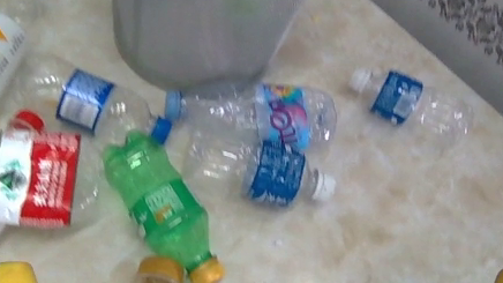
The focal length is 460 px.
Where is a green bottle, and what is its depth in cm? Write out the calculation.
Position in the image: (159, 206)
Edge pixels: (141, 229), (191, 195)
Span in pixels = √((191 − 141)² + (229 − 195)²) = 60 px
Real span ≈ 5.3 cm
Distance from the camera = focal length × real span / span in pixels = 460 × 5.3 / 60 = 40.6 cm
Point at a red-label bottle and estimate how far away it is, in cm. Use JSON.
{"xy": [32, 177], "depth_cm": 38.3}
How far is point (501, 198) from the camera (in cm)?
59.8
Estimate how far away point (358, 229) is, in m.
0.51
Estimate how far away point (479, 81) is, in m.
0.75
